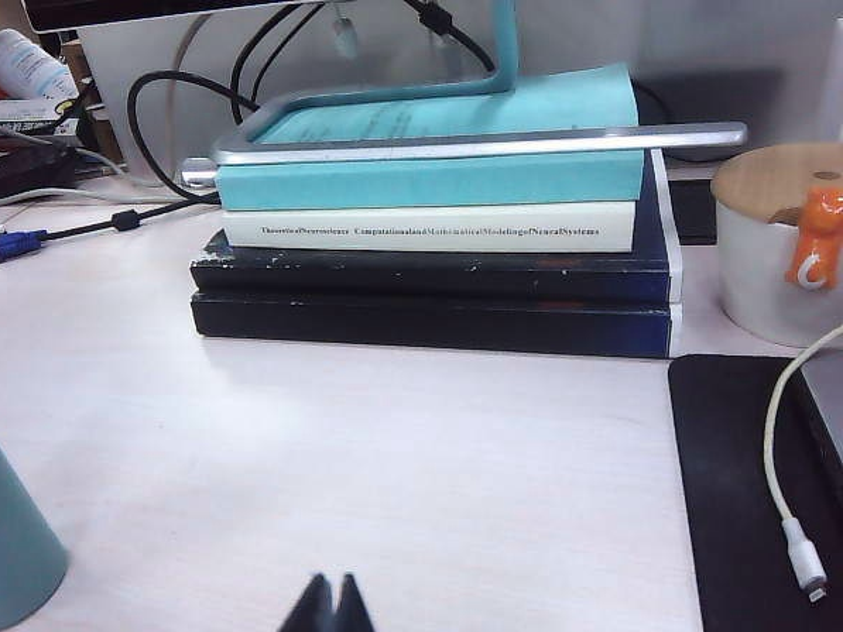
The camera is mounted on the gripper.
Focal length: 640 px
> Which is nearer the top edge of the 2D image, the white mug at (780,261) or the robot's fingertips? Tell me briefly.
The white mug at (780,261) is closer to the top edge than the robot's fingertips.
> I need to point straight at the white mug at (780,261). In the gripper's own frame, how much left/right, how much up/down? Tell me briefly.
Move 7.5 inches right and 2.1 inches down.
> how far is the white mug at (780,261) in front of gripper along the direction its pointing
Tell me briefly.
9.1 inches.
